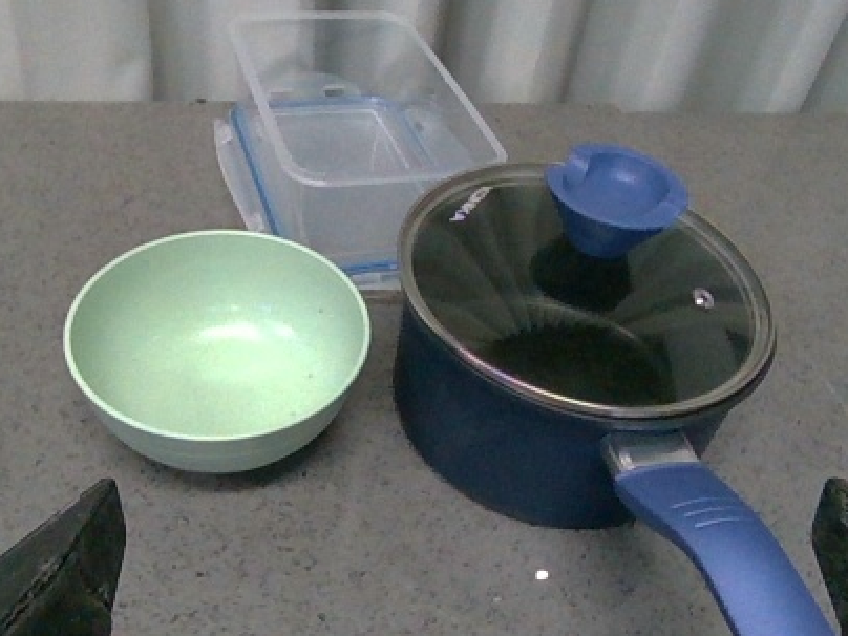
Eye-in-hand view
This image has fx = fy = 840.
Q1. What's the lateral misalignment of the green bowl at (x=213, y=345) relative to the jaws?
A1. Left by 9.7 centimetres

Q2. Say the depth of the green bowl.
A2. 42.5 centimetres

